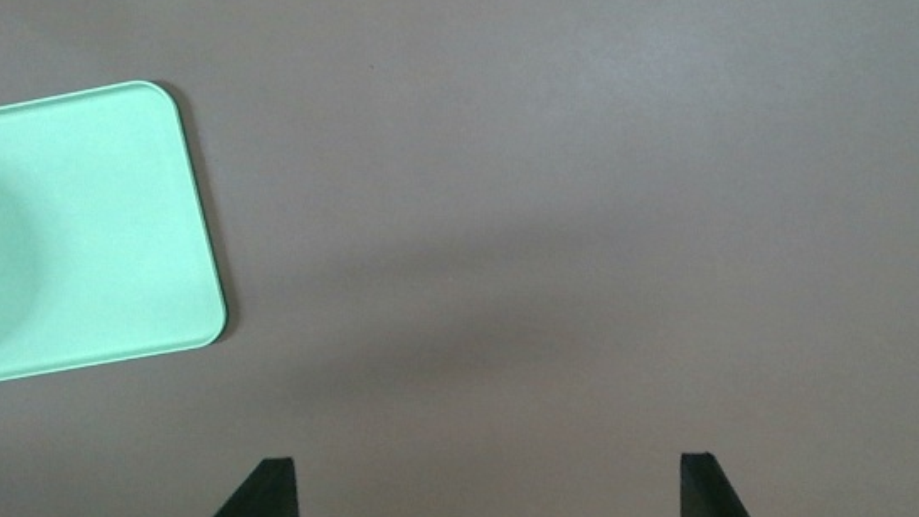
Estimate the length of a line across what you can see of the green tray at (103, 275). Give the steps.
Physical size ≈ 26.6 cm
Edges: (65, 97), (110, 360)
Size in pixels = sqrt((110 - 65)^2 + (360 - 97)^2) = 267 px
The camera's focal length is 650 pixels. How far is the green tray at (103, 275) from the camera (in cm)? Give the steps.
Depth = focal length * physical size / size in pixels = 650 * 26.6 / 267 = 64.8 cm
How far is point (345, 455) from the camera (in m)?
0.665
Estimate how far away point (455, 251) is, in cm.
63.3
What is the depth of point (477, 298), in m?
0.638
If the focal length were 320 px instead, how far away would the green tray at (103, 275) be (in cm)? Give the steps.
Depth = focal length * physical size / size in pixels = 320 * 26.6 / 267 = 31.9 cm
